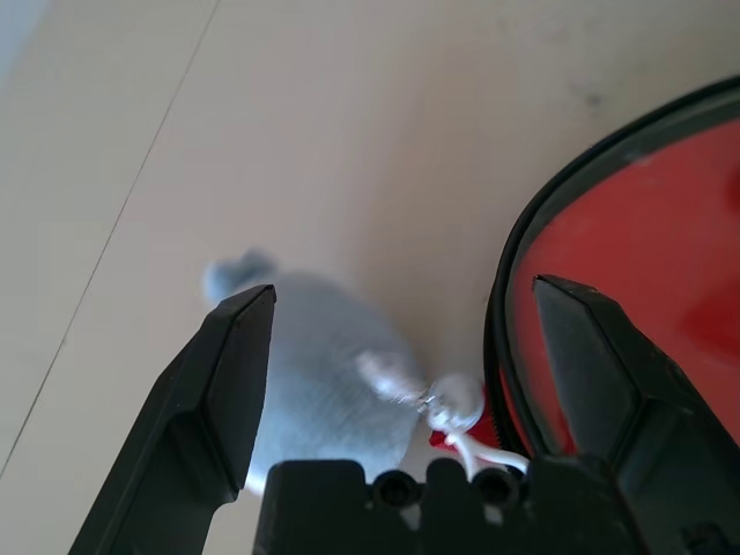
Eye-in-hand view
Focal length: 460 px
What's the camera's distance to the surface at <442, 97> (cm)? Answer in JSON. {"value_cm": 26.2}
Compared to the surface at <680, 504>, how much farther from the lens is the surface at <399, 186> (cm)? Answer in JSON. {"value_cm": 18.3}
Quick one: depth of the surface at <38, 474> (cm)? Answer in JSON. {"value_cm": 27.6}
